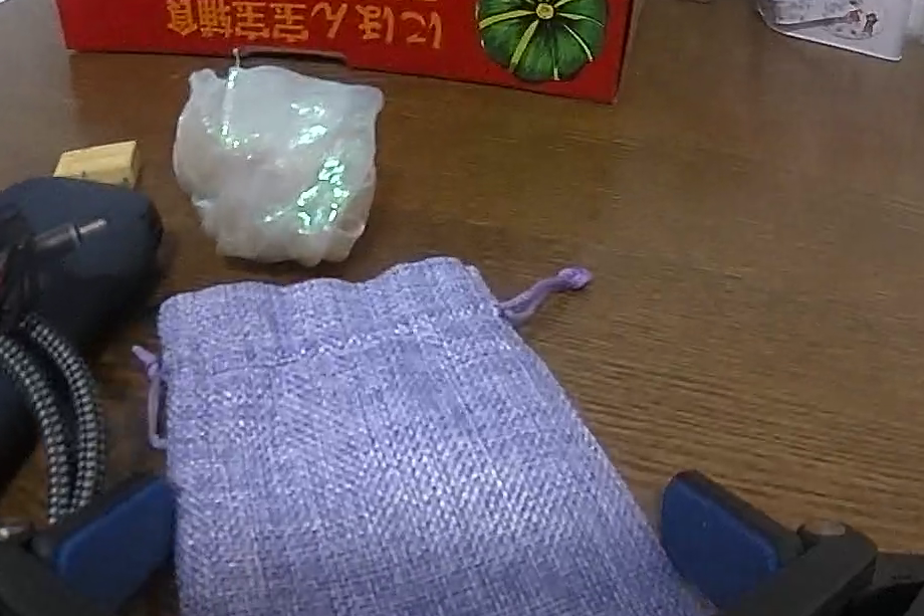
To slide the shiny crumpled wrapper toward the centre of the photo, which side of it should I push, left or right? -> Left.
Sliding the shiny crumpled wrapper straight sideways out of the frame, which way is the longer trip, right or left? -> Right.
